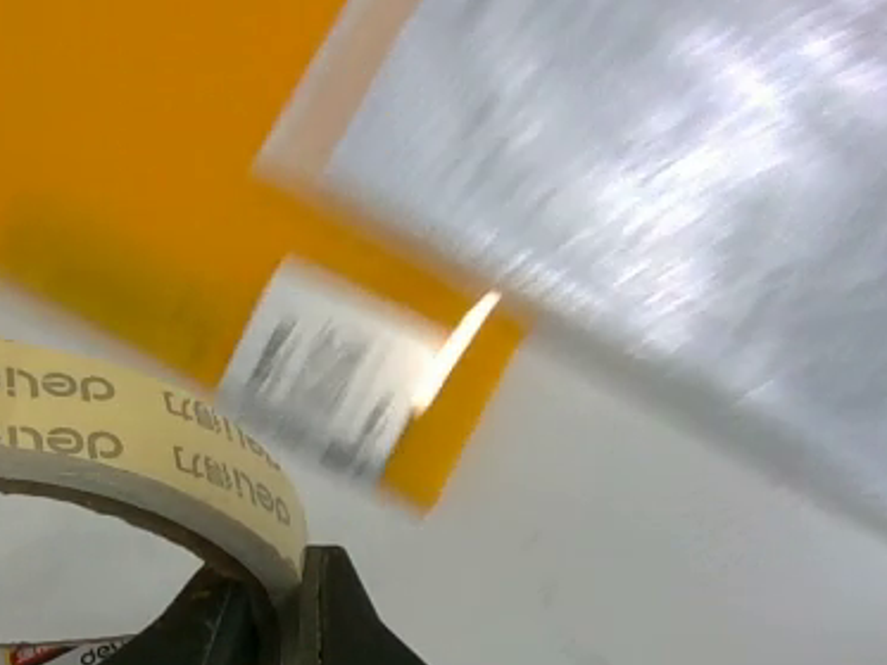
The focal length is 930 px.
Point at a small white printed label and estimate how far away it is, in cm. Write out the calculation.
Position in the image: (326, 371)
Endpoints: (246, 328), (414, 412)
Apparent span = sqrt((414 - 246)**2 + (412 - 328)**2) = 188 px
Physical span ~ 7.1 cm
Depth = focal length * physical span / apparent span = 930 * 7.1 / 188 = 35.1 cm
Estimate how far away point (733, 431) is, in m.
0.334
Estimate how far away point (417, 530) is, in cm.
35.7
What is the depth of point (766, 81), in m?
0.322
